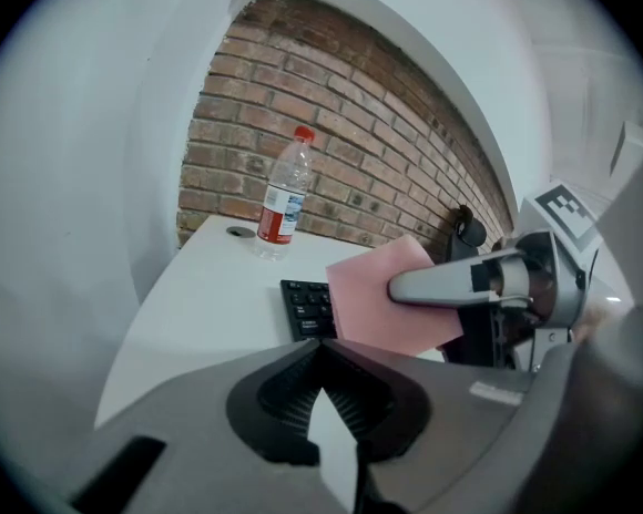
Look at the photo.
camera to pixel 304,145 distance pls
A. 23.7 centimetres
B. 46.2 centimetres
A
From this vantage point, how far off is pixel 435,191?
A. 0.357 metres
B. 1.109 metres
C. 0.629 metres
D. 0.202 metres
C
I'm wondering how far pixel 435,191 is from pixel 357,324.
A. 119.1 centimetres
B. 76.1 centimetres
B
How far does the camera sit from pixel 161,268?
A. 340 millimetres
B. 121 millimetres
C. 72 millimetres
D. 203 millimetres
A
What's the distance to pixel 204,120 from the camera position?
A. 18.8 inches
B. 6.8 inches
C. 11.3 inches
C
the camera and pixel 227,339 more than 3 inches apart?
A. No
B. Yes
B
